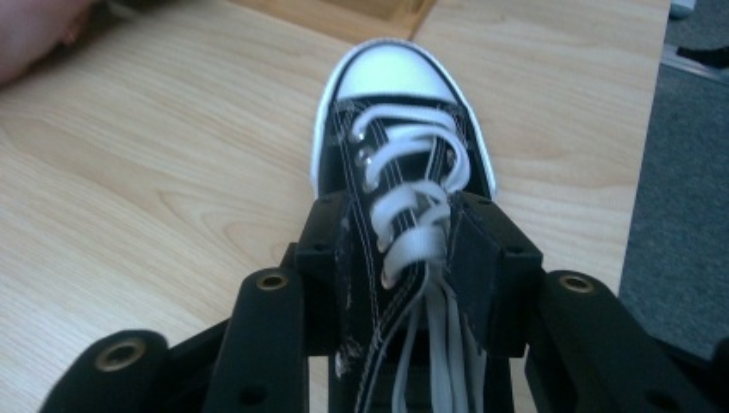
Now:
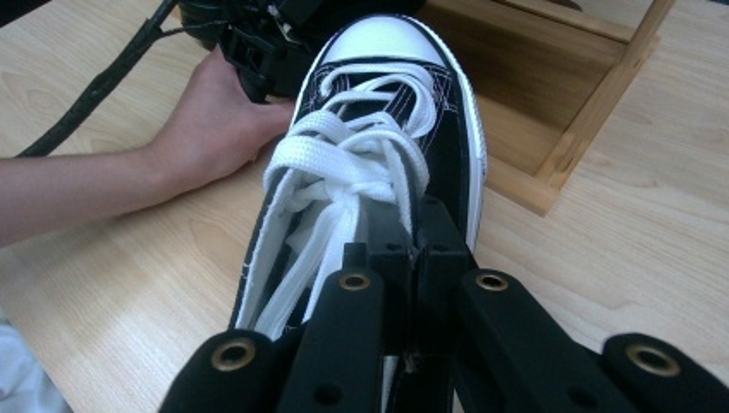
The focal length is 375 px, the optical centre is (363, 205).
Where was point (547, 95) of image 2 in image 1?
out of view
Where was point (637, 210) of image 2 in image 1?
[487, 43]
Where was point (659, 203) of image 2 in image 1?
[506, 34]
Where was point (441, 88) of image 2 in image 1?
moved
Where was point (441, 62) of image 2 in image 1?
moved
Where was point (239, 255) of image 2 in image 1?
[69, 144]
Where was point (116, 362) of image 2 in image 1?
out of view
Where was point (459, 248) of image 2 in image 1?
on the gripper
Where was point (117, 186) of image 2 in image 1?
out of view
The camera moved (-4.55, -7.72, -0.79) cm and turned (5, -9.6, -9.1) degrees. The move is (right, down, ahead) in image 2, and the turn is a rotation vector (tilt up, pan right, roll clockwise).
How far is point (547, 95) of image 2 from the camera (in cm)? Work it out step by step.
In image 1: out of view, so can't triangulate
Depth ≈ 31.5 cm
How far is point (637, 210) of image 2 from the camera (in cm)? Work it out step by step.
In image 1: (487, 43)
Lens distortion: small
With the camera's turn undone = (487, 43) rotated by (-5, 9.6, 9.1) degrees = (579, 97)
Disparity in y = 97 - 210 = -113 px
Pixels from centre = 97 - 205 = -108 px
Depth = (focal length · move down - pixels from centre · move ahead) / disparity = (375 · (-7.72) - (-108) · (-0.79)) / (-113) = (-2895 - 85.32) / (-113) = -2980.32 / (-113) = 26.4 cm
